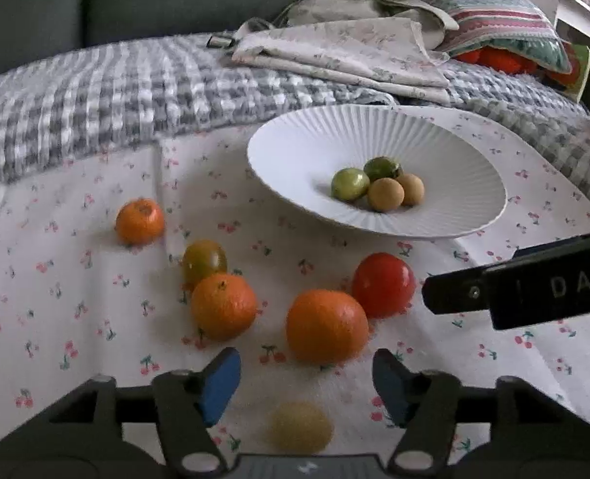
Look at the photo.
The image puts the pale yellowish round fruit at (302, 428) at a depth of 14 cm.
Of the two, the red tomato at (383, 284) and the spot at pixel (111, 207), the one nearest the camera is the red tomato at (383, 284).
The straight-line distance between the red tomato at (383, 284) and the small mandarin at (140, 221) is 17 cm.
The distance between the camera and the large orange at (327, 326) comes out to 17 cm.
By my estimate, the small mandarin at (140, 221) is 24 cm from the camera.
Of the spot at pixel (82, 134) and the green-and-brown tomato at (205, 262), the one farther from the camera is the spot at pixel (82, 134).
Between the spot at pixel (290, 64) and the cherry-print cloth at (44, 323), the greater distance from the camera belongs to the spot at pixel (290, 64).
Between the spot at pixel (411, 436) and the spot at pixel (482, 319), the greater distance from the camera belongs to the spot at pixel (482, 319).
